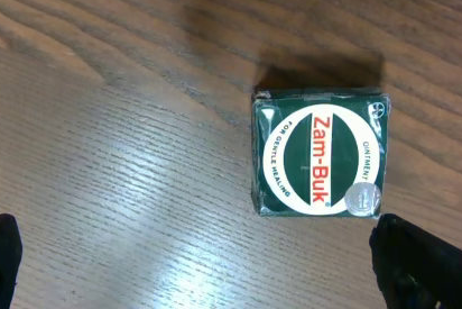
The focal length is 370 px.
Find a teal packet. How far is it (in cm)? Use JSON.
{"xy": [320, 128], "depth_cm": 17.3}
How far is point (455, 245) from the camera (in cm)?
20.3
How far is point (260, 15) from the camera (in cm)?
19.0
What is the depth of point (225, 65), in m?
0.197
